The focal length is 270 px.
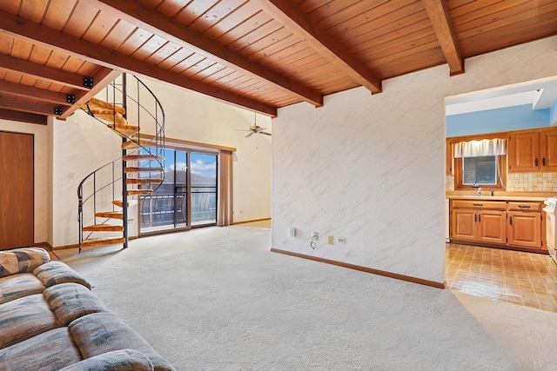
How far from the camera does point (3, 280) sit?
1895 mm

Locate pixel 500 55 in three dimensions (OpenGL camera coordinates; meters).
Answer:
(2.25, 1.32, -2.69)

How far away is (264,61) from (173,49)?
939mm

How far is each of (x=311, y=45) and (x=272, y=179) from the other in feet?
8.75

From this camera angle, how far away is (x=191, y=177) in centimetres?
715

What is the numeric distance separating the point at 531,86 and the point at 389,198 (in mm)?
1796

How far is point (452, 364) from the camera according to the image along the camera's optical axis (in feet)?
5.73

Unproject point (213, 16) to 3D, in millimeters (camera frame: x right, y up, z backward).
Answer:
(-522, 1365, -2135)

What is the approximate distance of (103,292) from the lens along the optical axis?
292 cm

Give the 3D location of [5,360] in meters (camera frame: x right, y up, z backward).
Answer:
(-1.08, -0.69, -1.05)

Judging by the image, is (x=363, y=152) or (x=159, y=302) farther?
(x=363, y=152)

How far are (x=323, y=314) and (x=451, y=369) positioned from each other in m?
1.00

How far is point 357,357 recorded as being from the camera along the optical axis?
182 centimetres

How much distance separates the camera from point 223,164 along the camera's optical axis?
7641 mm

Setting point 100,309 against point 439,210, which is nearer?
point 100,309

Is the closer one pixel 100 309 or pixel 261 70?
pixel 100 309

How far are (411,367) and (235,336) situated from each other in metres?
1.25

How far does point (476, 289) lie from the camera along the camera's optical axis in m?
2.99

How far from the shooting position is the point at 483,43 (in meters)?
2.58

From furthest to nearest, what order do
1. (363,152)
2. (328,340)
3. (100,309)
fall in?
(363,152), (328,340), (100,309)

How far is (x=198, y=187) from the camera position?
7426 millimetres

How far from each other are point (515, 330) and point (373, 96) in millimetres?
2838

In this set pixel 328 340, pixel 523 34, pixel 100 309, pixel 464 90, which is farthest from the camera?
pixel 464 90
